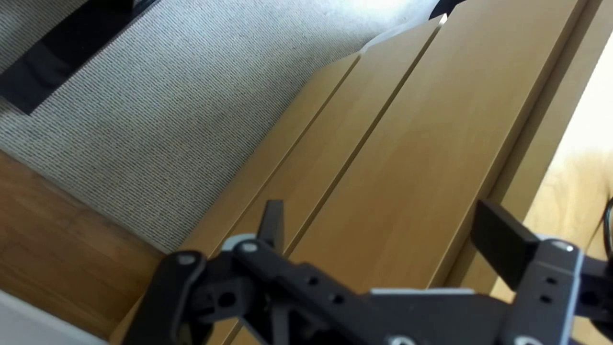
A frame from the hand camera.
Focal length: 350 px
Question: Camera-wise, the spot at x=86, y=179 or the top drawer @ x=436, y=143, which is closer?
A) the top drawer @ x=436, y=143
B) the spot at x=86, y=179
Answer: A)

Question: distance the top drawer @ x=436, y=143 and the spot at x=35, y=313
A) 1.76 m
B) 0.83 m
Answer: B)

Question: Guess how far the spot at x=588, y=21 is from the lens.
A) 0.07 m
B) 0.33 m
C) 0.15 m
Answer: B)

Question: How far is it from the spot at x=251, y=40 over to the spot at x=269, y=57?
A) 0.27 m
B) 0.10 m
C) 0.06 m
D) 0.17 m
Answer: C)

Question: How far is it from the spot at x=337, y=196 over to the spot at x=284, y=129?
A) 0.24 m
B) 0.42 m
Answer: B)

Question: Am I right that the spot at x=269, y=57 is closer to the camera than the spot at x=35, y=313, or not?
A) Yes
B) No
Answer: B)

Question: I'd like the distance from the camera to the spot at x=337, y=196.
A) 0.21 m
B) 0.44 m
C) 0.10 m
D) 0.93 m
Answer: B)

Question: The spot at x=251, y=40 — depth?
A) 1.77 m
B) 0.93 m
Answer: B)

